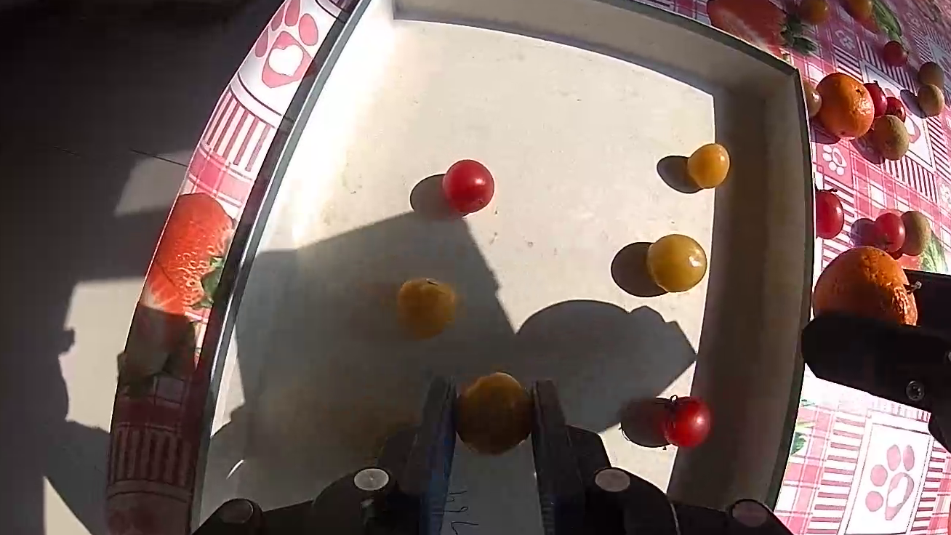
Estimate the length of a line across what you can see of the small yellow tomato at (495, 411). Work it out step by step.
Real size ≈ 2.2 cm
Endpoints: (495, 373), (495, 455)
Apparent size = 455 − 373 = 82 px
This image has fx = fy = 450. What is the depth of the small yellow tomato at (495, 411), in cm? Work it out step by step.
Depth = focal length × real size / apparent size = 450 × 2.2 / 82 = 12.1 cm
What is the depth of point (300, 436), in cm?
16.4
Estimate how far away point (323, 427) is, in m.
0.17
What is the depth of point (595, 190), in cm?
18.7
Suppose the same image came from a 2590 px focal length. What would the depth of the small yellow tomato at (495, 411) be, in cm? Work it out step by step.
Depth = focal length × real size / apparent size = 2590 × 2.2 / 82 = 69.5 cm
